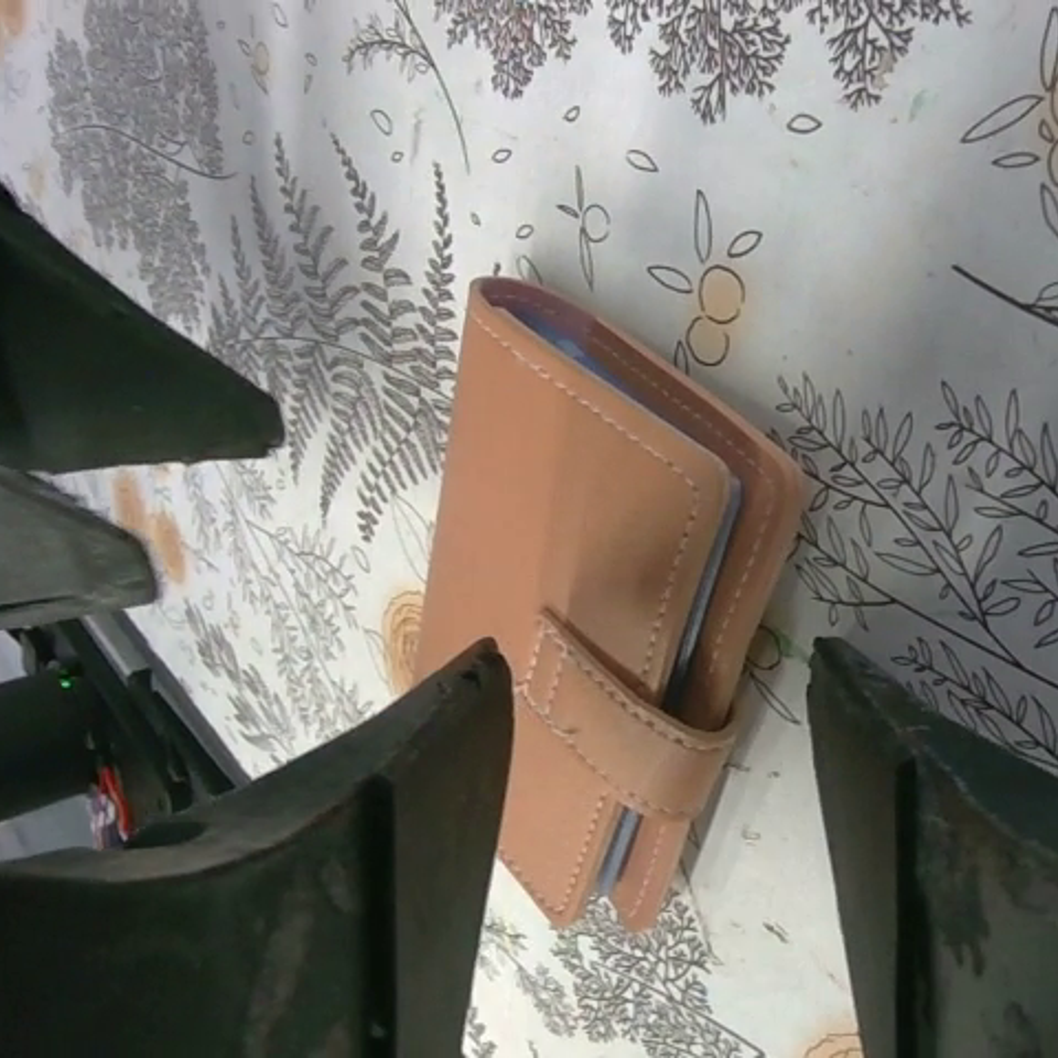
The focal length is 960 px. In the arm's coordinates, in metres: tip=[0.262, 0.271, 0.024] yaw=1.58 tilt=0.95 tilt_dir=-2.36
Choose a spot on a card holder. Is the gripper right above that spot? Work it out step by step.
Card holder: pixel (571, 519)
Spot straight below the gripper: (660, 656)
Gap right in the image: about -0.017 m
Gap up in the image: about 0.020 m
Image right, in the arm's axes = (cos(yaw), sin(yaw)) = (cos(1.58), sin(1.58)) = (-0.009, 1.000)
Image up, in the arm's axes = (-sin(yaw), cos(yaw)) = (-1.000, -0.009)
Move = gap right * image right + gap up * image up = -0.017 * (-0.009, 1.000) + 0.020 * (-1.000, -0.009) = (-0.020, -0.017) m
Goal = tip + move = (0.262, 0.271) + (-0.020, -0.017) = (0.242, 0.254) m
Length of the move = sqrt((-0.020)^2 + (-0.017)^2) = 0.026 m
Lined up (within 0.02 m)? 0.026 >= 0.02, so no
